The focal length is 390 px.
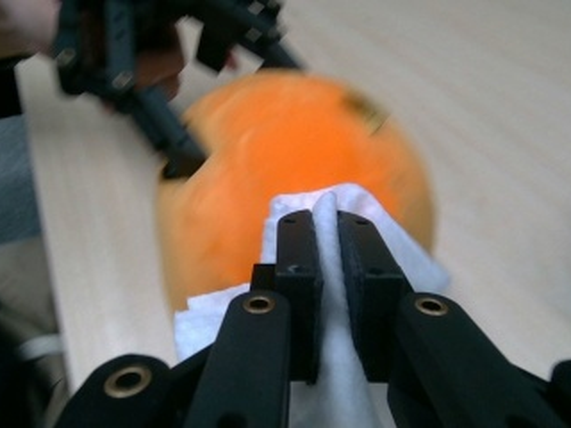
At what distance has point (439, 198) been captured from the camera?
0.809 ft

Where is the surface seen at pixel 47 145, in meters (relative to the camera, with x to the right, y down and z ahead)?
(-0.183, -0.053, 0.295)

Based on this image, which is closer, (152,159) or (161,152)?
(161,152)

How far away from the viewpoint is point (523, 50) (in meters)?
0.36

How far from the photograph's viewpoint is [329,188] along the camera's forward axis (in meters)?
0.13

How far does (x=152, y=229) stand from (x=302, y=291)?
0.611 ft

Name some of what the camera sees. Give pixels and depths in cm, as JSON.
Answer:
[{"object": "white wipe", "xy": [334, 268], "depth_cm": 9.4}, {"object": "orange plush fruit", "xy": [281, 168], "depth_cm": 13.8}]

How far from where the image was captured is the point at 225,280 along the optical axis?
4.66 inches

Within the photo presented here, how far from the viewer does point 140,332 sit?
196 mm

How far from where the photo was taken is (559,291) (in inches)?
7.93

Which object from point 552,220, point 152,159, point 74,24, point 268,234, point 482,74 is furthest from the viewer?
point 482,74

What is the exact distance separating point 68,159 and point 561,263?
0.33m

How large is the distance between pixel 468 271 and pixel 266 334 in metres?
0.18

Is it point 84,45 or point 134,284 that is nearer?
point 84,45

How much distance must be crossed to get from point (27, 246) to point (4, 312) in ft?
0.21

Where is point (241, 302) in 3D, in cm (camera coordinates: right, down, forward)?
(-0.8, 1.6, 7.0)

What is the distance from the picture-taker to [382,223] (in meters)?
0.12

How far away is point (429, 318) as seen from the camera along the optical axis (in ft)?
0.21
